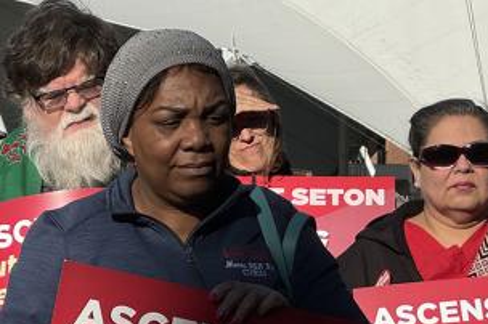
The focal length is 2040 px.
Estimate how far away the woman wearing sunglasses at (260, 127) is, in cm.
668.0
